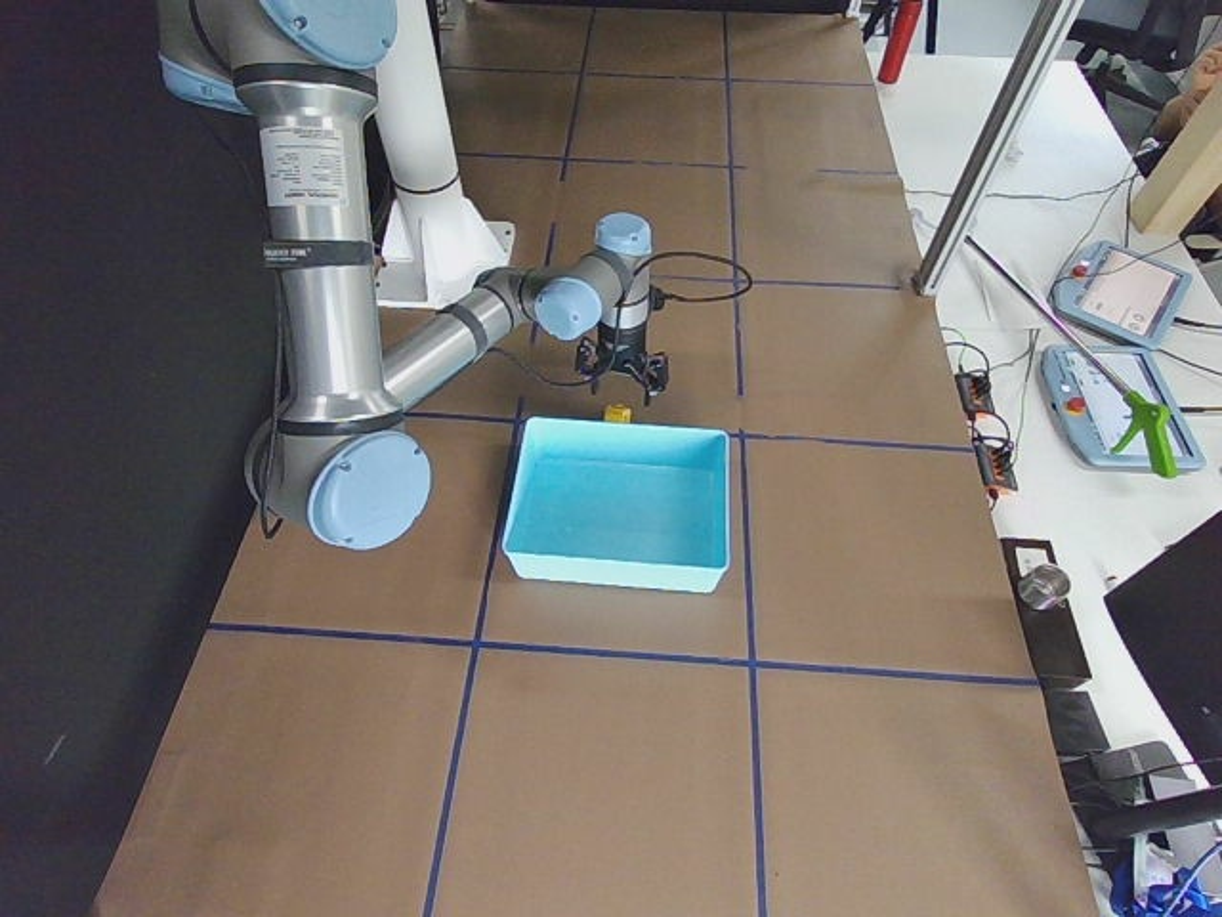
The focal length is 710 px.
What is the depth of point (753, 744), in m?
0.94
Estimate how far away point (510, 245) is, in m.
1.51
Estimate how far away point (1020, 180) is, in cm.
185.0
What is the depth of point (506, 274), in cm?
97.6
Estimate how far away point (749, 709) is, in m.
0.97
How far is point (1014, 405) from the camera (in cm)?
138.9
